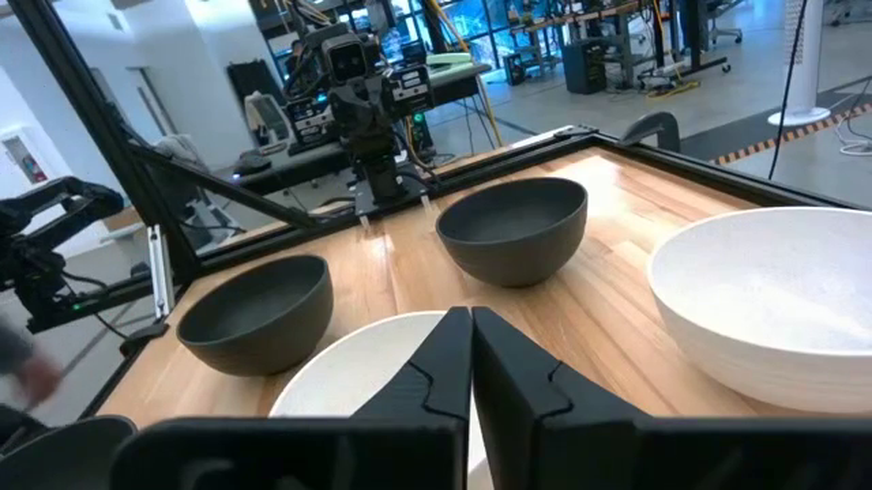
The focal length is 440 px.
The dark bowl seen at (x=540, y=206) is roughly 14.5 centimetres across.
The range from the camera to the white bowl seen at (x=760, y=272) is 30.8 centimetres.
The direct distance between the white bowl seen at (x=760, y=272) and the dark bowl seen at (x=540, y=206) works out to 22.9 centimetres.
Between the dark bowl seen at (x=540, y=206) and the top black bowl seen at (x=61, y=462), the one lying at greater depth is the dark bowl.
